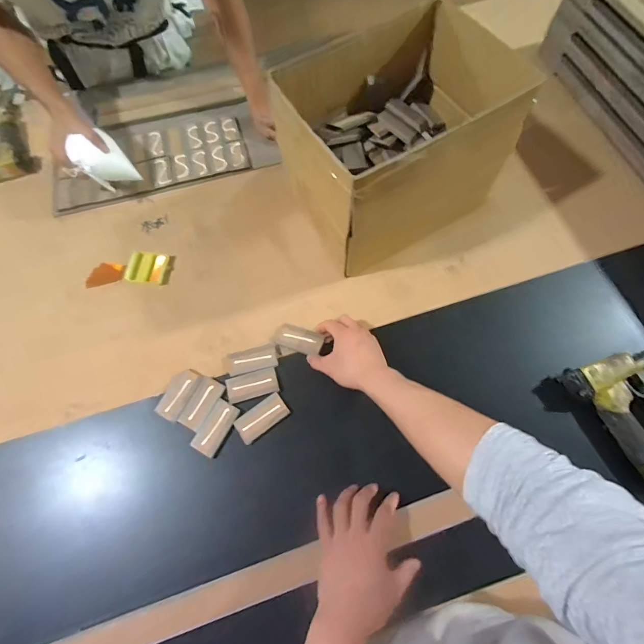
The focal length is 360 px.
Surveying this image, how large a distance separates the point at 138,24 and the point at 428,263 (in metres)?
0.779

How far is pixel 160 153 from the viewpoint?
74.2 centimetres

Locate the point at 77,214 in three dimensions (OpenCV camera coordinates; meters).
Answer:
(-0.508, -0.225, 0.724)

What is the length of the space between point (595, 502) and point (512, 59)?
23.16 inches

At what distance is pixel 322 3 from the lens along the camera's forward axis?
6.145ft

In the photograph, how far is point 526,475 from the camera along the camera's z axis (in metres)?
0.309

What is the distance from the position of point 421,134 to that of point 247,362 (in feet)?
1.650

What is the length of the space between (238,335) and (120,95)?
660 mm

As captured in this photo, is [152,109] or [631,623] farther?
[152,109]

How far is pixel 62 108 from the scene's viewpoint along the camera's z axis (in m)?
0.658

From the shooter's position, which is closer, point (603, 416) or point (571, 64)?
point (603, 416)

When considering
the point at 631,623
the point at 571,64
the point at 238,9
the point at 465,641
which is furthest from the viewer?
the point at 571,64

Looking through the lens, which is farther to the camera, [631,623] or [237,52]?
[237,52]

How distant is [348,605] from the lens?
15.72 inches

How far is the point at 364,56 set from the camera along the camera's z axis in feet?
1.852

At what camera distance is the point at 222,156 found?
737 mm

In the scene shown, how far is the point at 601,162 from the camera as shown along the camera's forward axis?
29.56 inches

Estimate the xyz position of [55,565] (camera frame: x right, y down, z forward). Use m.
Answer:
(-0.395, 0.358, 0.533)

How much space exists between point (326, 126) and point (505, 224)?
0.358 m

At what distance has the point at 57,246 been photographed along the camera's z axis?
68.3 cm

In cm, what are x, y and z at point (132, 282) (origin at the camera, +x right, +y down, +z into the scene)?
(-34.9, -7.4, 64.6)

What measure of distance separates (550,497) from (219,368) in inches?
18.30

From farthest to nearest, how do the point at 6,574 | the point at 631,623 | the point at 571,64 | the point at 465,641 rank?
1. the point at 571,64
2. the point at 6,574
3. the point at 465,641
4. the point at 631,623
